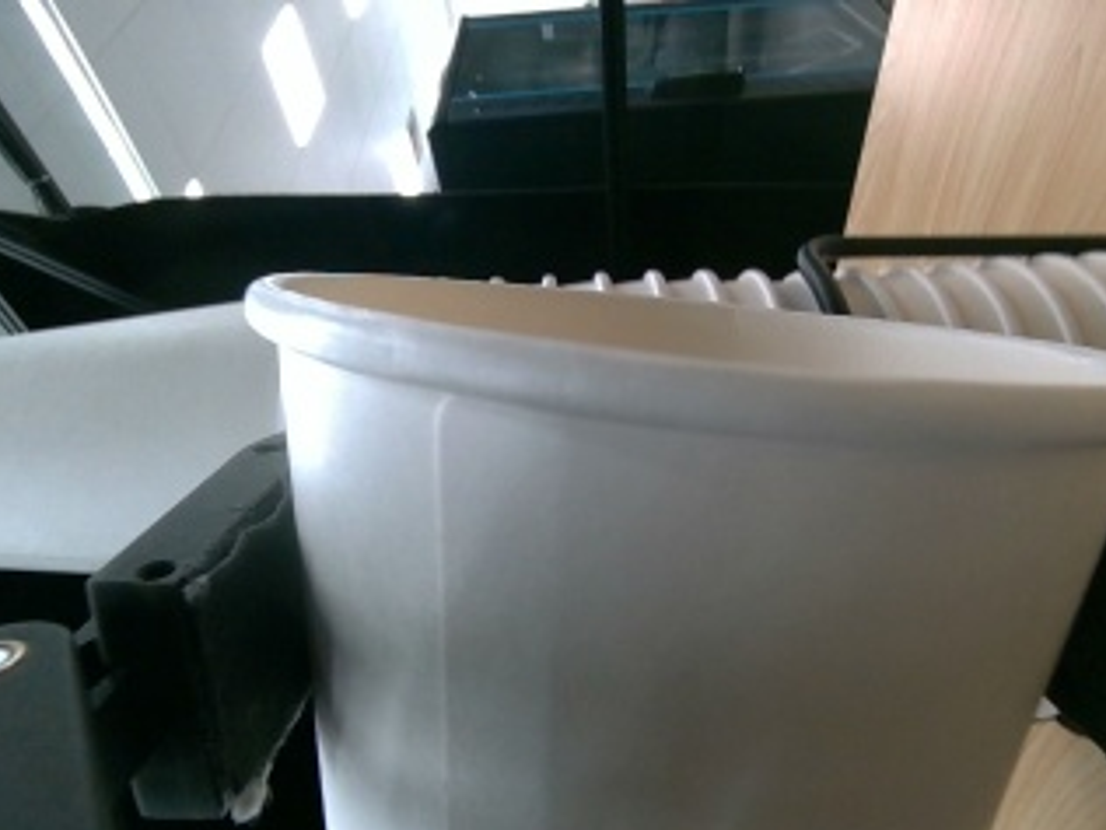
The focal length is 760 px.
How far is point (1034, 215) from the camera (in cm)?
31.3
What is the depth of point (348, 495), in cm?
6.0
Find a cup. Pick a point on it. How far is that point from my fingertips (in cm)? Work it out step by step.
Where the fingertips would meet: pixel (659, 464), depth ≈ 11.2 cm
Cup: pixel (701, 579), depth ≈ 5.0 cm
Ahead = object depth − fingertip depth = 5.0 − 11.2 = -6.2 cm
Right of the fingertips ≈ -0.2 cm
Down from the fingertips ≈ 0.4 cm
Straight-line distance = √(ahead² + right² + down²) = √((-6.2)² + (-0.2)² + 0.4²) = 6.2 cm
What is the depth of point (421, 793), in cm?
6.4
